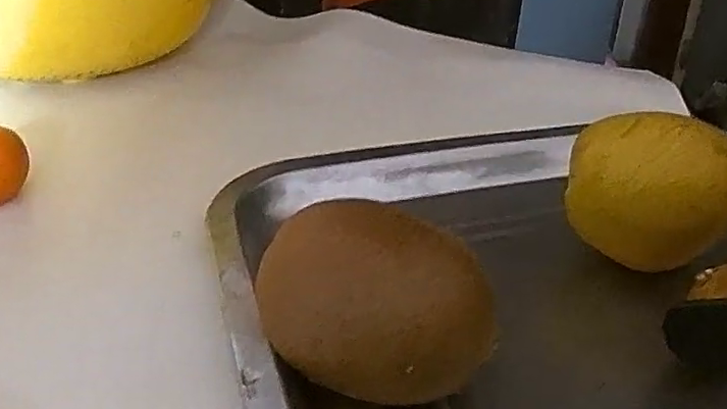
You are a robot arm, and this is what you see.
If I poke the left side of the lemon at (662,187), as seen in the image, does it move closer to the brown kiwi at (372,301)?
A. no
B. yes
A. no

If you're looking at the brown kiwi in the image and want to look at the lemon next, which way do you shift your gaze, right or left?
A. left
B. right
B. right

